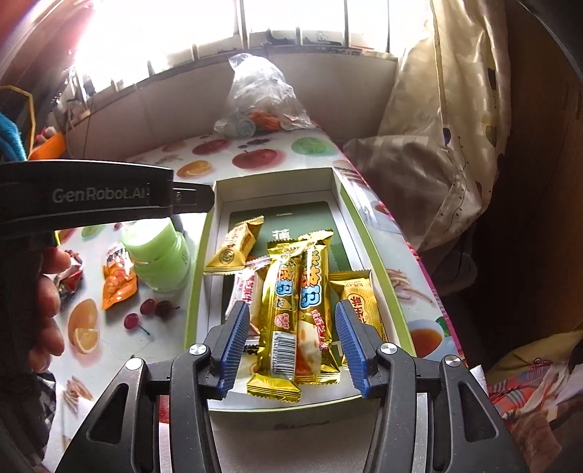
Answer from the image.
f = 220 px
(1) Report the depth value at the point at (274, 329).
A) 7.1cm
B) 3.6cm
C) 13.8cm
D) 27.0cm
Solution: C)
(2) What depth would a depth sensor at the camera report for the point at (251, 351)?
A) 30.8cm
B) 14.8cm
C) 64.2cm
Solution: B)
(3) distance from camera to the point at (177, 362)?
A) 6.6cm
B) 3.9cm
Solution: A)
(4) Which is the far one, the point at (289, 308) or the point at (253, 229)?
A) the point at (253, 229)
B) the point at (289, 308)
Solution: A)
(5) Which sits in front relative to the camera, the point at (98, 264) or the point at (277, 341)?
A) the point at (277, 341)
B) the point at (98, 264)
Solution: A)
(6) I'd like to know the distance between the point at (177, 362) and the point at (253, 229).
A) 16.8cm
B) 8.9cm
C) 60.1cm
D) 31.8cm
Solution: A)
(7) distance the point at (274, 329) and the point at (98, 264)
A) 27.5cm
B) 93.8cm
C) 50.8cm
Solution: A)
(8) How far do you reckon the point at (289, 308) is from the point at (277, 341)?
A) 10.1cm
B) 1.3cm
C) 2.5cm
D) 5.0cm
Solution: C)
